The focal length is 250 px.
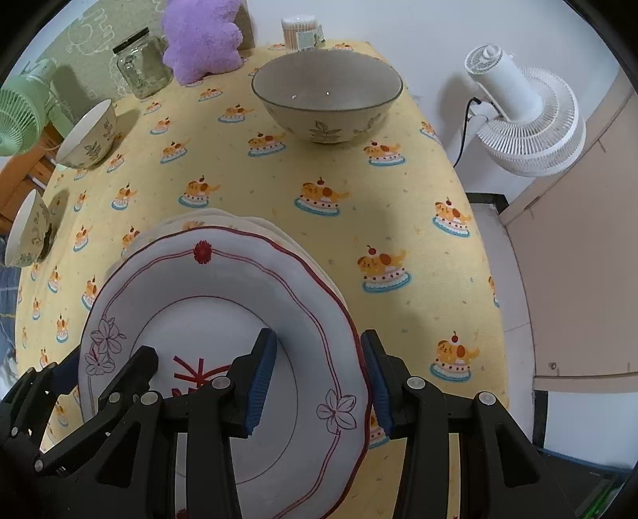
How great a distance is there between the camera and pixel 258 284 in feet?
0.40

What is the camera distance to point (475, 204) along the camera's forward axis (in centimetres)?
99.6

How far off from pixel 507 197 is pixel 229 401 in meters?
1.35

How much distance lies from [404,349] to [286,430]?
9.6 centimetres

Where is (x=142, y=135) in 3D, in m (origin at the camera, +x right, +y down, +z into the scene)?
(-0.247, -0.194, 0.239)

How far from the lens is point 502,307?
2.826 ft

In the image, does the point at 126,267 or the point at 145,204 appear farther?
the point at 145,204

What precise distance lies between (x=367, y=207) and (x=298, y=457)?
179mm

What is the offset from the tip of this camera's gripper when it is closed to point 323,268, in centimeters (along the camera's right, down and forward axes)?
(0.3, -4.0, 4.7)

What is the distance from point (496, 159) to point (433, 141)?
30.7 cm

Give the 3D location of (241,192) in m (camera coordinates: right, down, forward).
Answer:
(-0.066, -0.071, 0.198)

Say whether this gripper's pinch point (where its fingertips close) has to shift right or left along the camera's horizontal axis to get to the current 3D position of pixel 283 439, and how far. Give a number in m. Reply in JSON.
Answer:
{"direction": "left", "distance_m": 0.019}

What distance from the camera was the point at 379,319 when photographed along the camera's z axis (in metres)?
0.16

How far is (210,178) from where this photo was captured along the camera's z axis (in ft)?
0.67

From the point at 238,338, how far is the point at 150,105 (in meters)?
0.41

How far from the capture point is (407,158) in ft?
0.68

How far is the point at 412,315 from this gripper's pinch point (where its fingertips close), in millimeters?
75

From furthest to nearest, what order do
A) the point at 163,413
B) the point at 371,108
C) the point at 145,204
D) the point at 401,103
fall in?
the point at 401,103 > the point at 145,204 > the point at 371,108 > the point at 163,413

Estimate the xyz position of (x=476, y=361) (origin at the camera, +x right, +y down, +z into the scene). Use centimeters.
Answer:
(12.2, 6.7, 15.1)

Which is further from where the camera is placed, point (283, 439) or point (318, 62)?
point (318, 62)

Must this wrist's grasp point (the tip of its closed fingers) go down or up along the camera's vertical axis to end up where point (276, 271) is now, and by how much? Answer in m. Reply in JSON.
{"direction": "up", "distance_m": 0.038}

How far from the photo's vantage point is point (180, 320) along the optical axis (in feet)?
0.42

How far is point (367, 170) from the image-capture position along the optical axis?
201 mm

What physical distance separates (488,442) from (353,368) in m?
0.06

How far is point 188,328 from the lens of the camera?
127 millimetres

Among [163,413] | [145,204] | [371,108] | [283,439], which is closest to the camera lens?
[163,413]

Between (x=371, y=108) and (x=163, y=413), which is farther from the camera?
(x=371, y=108)
